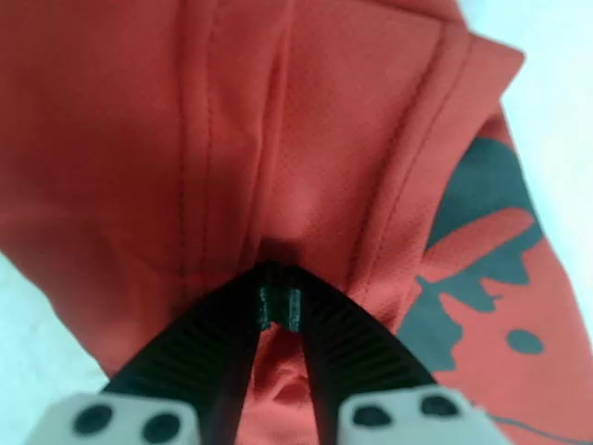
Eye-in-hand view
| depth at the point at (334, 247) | 0.126 meters. |
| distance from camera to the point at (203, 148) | 0.111 meters. |
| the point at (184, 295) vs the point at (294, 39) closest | The point at (294, 39). |
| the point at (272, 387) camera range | 0.140 meters. |
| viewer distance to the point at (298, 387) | 0.142 meters. |
